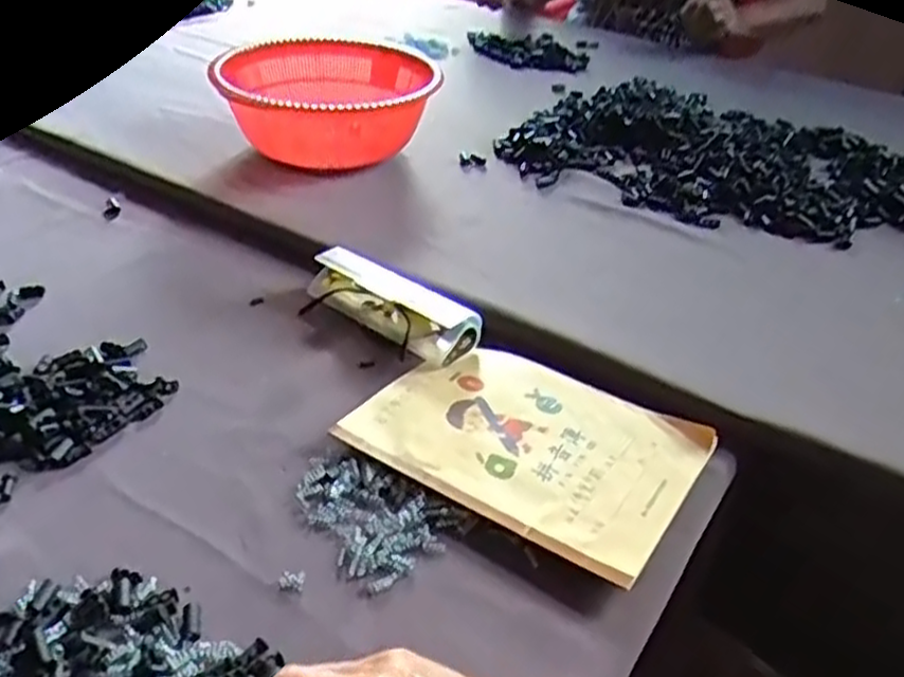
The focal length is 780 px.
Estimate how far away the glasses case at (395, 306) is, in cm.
60.9
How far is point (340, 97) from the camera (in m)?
0.81
